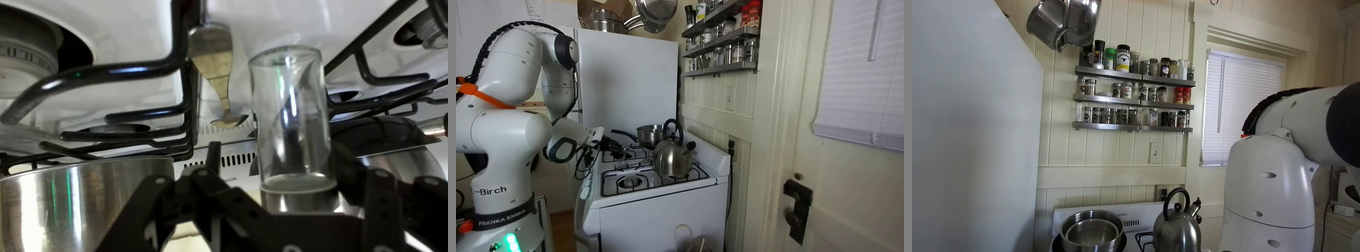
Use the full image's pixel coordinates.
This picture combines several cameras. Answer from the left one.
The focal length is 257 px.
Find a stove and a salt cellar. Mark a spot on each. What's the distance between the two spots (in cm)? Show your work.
Stove: pixel (122, 21), depth ≈ 13.5 cm
Salt cellar: pixel (292, 119), depth ≈ 14.8 cm
Difference across the image ≈ 10.6 cm
Depth difference = 14.8 - 13.5 = 1.3 cm
Distance = √(difference across the image² + depth difference²) = √(10.6² + 1.3²) = 10.7 cm
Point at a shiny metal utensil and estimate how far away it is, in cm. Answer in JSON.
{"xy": [216, 63], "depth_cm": 14.9}
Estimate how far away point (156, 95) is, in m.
0.23
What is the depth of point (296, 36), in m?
0.15
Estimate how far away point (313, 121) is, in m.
0.15
